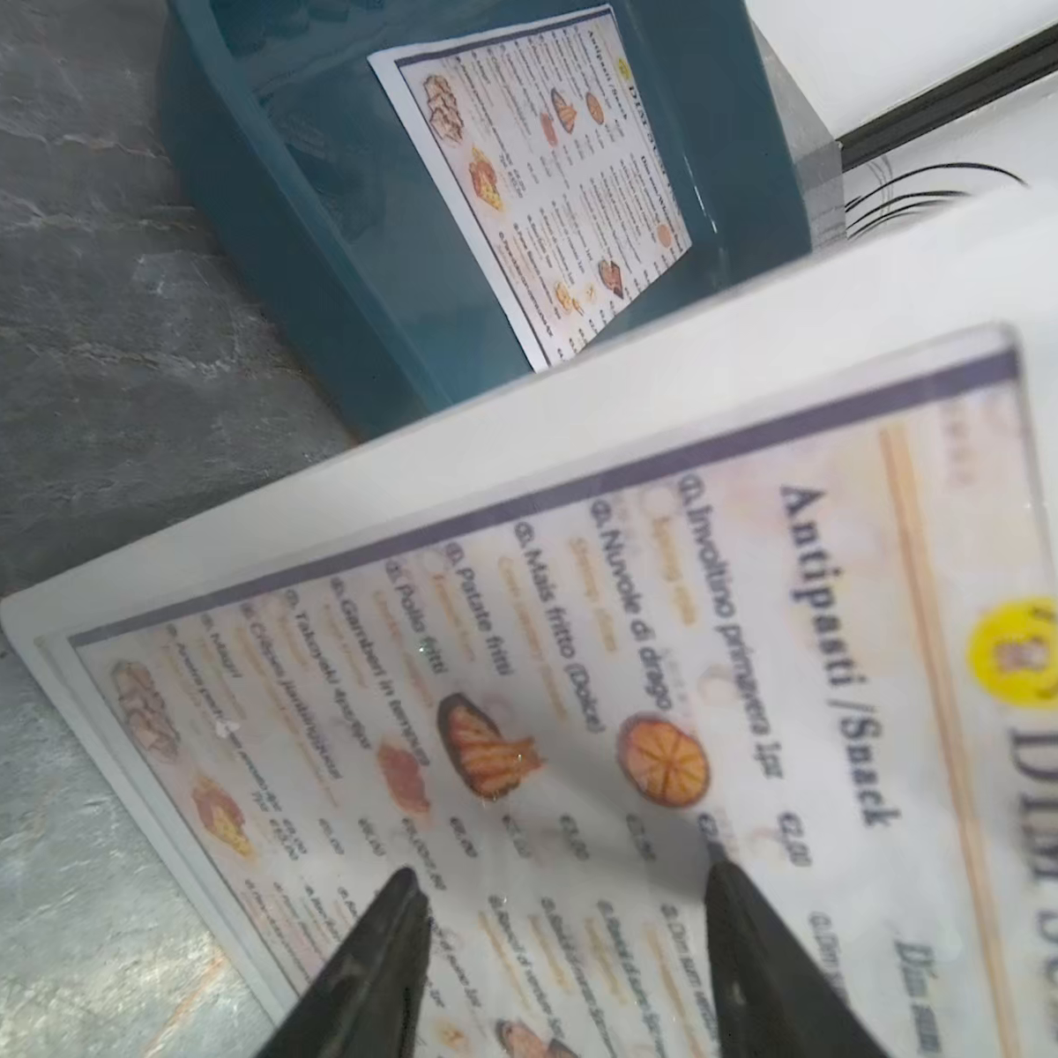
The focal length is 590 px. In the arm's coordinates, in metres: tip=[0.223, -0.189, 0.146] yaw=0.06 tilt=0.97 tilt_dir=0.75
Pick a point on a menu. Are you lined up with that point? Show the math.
Menu: pixel (519, 108)
Where the gripper would land if it went straight down: (487, 838)
Gap right in the image ≈ 0.119 m
Gap up in the image ≈ 0.268 m
Image right, in the arm's axes = (cos(yaw), sin(yaw)) = (cos(0.06), sin(0.06)) = (0.998, 0.060)
Image up, in the arm's axes = (-sin(yaw), cos(yaw)) = (-0.060, 0.998)
Move = gap right · image right + gap up · image up = 0.119 · (0.998, 0.060) + 0.268 · (-0.060, 0.998) = (0.103, 0.275) m
New position = tip + move = (0.223, -0.189) + (0.103, 0.275) = (0.326, 0.086) m
Distance to move = √(0.103² + 0.275²) = 0.294 m
Lined up (within 0.02 m)? 0.294 ≥ 0.02, so no
